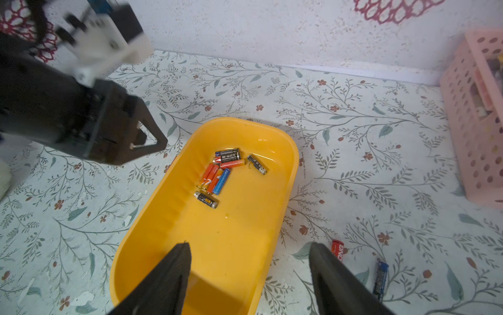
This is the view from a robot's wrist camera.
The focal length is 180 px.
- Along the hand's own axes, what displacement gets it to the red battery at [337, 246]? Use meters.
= 0.107 to the right, then 0.102 down, then 0.084 forward
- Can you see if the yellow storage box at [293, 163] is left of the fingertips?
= No
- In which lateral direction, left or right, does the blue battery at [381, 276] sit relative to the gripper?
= right
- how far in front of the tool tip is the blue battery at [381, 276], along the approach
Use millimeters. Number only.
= 59
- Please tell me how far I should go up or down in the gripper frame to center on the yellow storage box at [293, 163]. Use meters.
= 0.027 down
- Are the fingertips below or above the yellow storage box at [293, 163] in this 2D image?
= Below
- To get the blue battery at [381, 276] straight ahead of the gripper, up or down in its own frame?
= down
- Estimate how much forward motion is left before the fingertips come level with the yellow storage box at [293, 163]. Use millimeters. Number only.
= 143
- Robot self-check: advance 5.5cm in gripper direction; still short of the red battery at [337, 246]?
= Yes
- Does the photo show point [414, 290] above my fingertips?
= No
